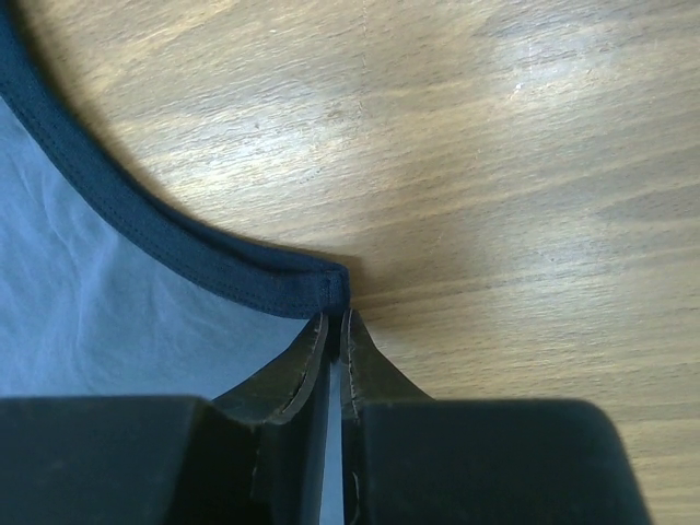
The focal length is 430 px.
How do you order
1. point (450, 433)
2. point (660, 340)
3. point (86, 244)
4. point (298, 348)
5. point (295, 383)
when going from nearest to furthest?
point (450, 433) < point (295, 383) < point (298, 348) < point (660, 340) < point (86, 244)

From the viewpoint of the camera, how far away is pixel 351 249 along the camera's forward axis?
5.77 inches

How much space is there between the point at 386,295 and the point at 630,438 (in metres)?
0.102

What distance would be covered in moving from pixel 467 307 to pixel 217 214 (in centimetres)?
9.2

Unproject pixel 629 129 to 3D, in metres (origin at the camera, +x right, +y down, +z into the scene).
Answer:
(0.078, -0.038, 0.120)

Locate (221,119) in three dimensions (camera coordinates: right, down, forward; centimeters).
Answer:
(-4.2, -4.7, 13.9)

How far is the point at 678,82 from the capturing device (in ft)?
0.377

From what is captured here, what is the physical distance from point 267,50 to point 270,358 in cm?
10.7

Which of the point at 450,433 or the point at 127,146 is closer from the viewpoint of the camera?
the point at 450,433

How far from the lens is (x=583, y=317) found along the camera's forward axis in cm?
14.1

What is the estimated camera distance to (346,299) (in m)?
0.151

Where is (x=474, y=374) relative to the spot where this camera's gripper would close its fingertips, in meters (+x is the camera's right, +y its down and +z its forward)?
(0.049, 0.020, 0.006)

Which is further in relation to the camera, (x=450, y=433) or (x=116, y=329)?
(x=116, y=329)

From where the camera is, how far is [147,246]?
157 millimetres

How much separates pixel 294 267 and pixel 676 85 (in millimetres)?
123

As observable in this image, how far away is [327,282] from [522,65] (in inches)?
3.49

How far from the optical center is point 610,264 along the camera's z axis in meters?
0.134

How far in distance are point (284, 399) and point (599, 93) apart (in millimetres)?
116

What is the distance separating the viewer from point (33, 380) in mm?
200

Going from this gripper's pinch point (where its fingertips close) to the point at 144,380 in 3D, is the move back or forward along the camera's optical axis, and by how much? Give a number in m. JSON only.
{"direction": "forward", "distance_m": 0.038}

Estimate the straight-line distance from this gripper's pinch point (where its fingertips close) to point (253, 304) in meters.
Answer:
0.033

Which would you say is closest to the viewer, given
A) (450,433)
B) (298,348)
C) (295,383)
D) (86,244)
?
(450,433)

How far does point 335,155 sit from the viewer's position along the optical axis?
0.137 meters

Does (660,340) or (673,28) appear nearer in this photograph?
(673,28)

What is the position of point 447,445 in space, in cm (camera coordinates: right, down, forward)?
(0.7, 1.3, 3.1)

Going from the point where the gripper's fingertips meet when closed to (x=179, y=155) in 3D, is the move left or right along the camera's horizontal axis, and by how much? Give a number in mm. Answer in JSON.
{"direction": "left", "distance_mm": 53}

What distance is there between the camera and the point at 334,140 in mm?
135
